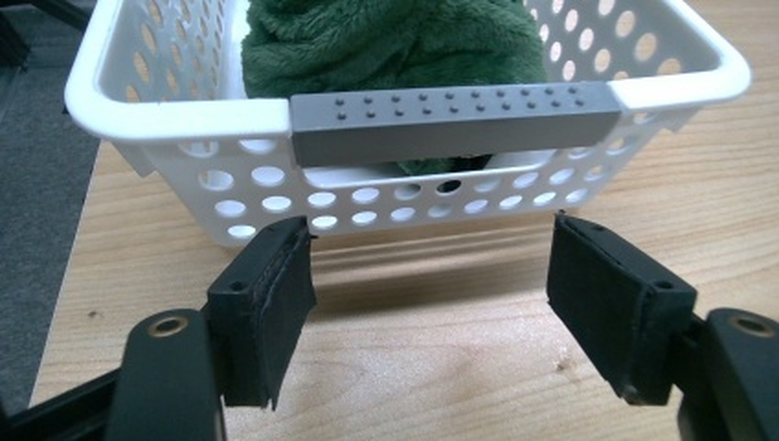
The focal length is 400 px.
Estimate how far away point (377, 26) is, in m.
0.136
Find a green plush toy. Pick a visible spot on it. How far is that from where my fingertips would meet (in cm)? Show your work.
Where the fingertips would meet: pixel (423, 247), depth: about 11.4 cm
Green plush toy: pixel (322, 45), depth: about 13.8 cm
Ahead = object depth - fingertip depth = 13.8 - 11.4 = 2.4 cm
Right of the fingertips: about -3.3 cm
Down from the fingertips: about -6.8 cm
Distance = sqrt(ahead^2 + right^2 + down^2) = sqrt(2.4^2 + (-3.3)^2 + (-6.8)^2) = 7.9 cm
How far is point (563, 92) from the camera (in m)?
0.097
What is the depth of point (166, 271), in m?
0.146
